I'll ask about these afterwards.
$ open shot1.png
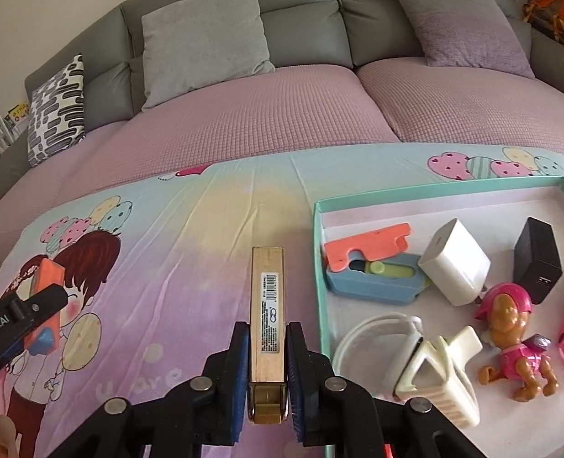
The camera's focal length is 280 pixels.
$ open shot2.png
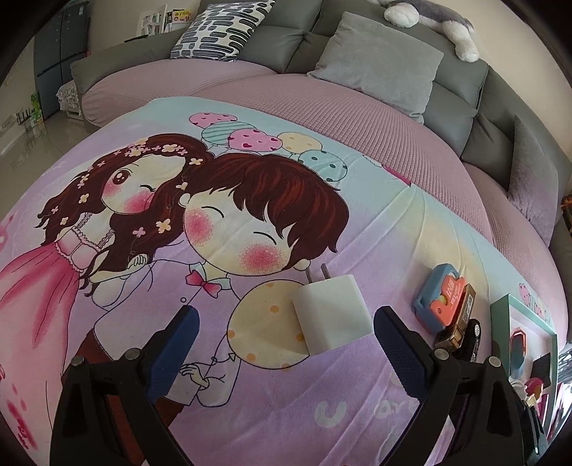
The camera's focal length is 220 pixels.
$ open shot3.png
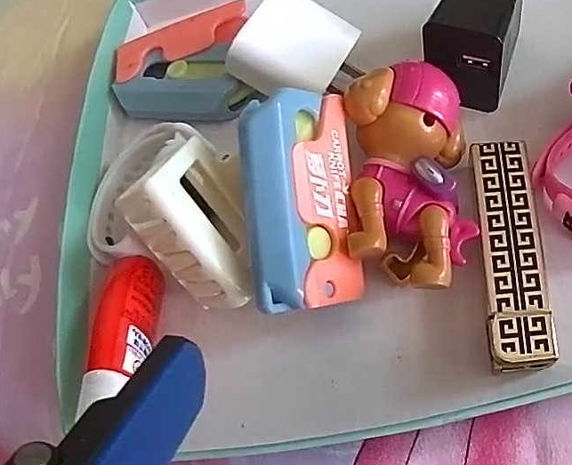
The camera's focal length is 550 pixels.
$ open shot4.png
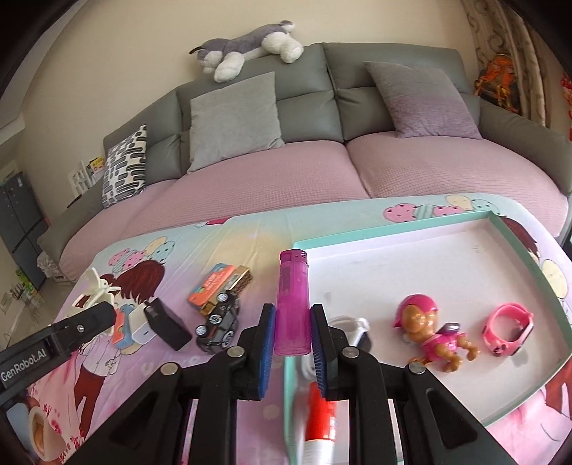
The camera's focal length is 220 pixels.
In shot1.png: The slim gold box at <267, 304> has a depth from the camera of 118 mm.
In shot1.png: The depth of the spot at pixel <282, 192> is 294 mm.
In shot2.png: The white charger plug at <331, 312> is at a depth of 123 mm.
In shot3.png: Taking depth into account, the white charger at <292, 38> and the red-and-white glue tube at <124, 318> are 124 mm apart.
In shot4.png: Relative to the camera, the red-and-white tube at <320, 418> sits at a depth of 114 mm.
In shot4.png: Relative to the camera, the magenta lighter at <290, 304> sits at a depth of 128 mm.
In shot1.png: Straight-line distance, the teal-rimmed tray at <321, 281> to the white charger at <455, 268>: 90 mm.
